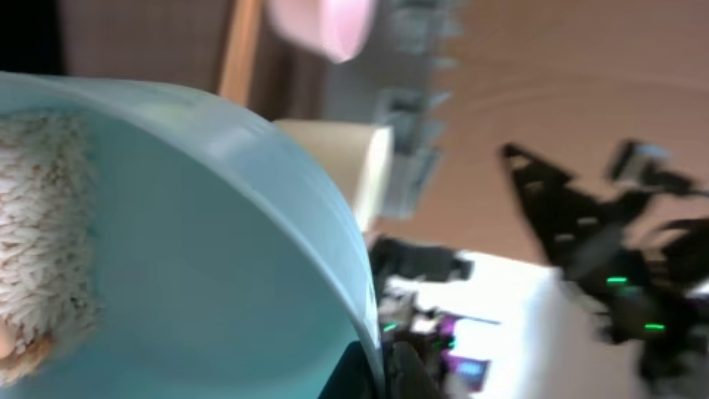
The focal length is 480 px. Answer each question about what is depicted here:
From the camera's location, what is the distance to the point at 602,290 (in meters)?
0.408

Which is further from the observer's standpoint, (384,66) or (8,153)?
(384,66)

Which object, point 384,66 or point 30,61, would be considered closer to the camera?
point 30,61

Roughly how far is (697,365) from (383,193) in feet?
1.047

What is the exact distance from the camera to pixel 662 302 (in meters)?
0.406

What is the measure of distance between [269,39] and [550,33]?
729 millimetres

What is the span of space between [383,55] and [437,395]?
1.345ft

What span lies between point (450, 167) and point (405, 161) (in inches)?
21.73

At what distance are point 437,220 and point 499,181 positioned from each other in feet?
0.508

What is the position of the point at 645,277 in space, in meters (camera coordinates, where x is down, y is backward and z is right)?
(0.068, -0.406, 0.254)

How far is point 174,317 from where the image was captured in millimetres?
152

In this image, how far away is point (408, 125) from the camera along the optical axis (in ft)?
1.500

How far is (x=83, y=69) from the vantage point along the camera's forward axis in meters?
0.180

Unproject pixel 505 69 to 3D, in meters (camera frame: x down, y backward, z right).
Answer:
(-0.252, -0.917, 0.294)

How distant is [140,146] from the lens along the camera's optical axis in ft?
0.428

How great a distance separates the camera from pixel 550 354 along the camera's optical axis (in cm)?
303.9

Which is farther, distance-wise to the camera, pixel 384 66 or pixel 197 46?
pixel 384 66

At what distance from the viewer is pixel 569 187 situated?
370 mm

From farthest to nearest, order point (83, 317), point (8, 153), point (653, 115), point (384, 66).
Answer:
point (653, 115) > point (384, 66) > point (83, 317) > point (8, 153)

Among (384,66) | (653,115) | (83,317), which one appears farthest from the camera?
(653,115)

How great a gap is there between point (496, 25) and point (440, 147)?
0.259 metres

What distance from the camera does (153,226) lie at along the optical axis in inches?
5.68

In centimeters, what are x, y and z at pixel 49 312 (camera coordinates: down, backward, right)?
(3.1, -13.3, -8.3)
